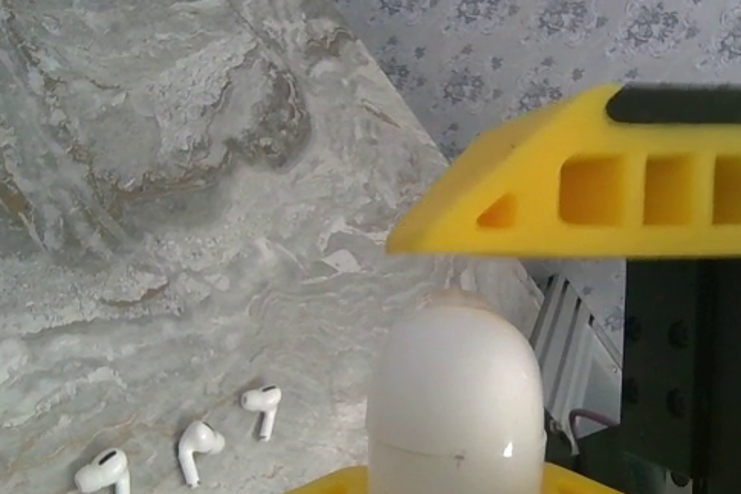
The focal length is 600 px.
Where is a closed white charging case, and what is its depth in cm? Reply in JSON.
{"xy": [454, 445], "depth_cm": 6.4}
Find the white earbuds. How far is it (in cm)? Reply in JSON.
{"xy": [104, 479], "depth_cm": 27.3}
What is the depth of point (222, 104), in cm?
42.9
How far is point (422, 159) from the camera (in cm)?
61.4
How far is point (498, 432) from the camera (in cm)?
6.4
